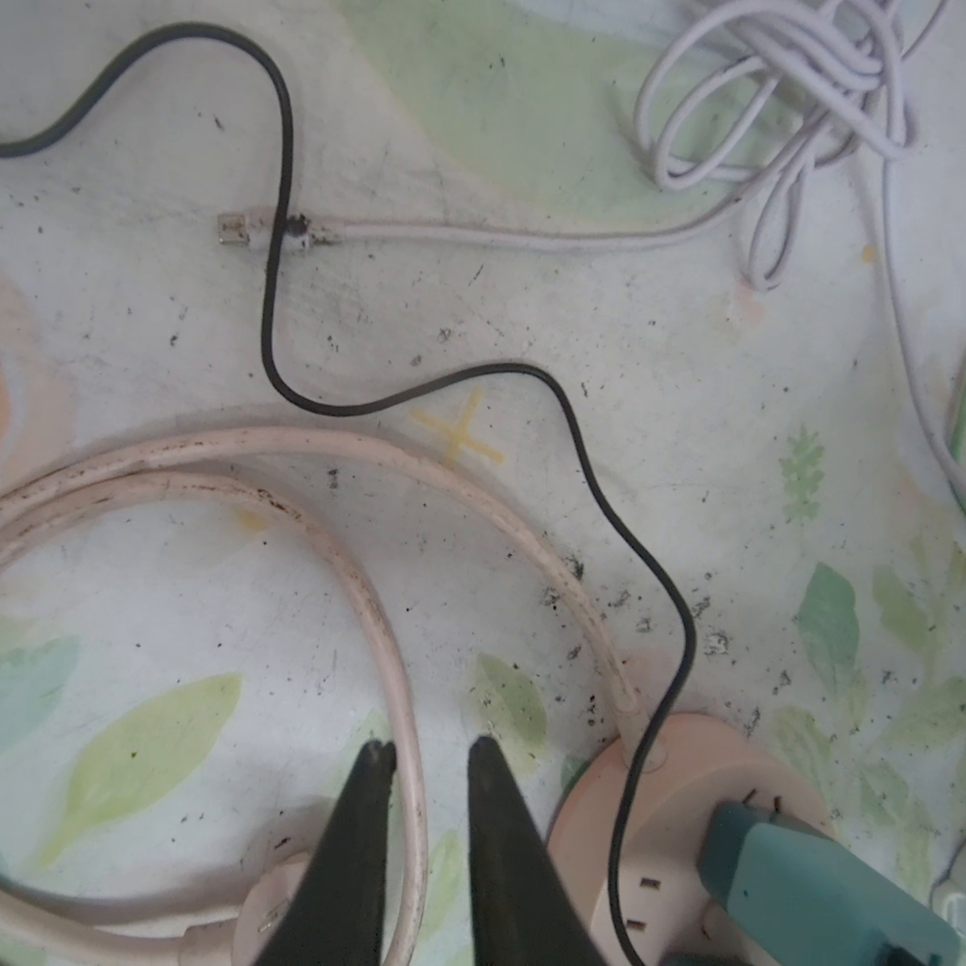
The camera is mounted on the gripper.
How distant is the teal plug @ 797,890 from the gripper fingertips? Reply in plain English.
Looks like 12.4 centimetres.

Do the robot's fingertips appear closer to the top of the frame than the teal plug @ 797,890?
Yes.

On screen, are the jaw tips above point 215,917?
Yes.

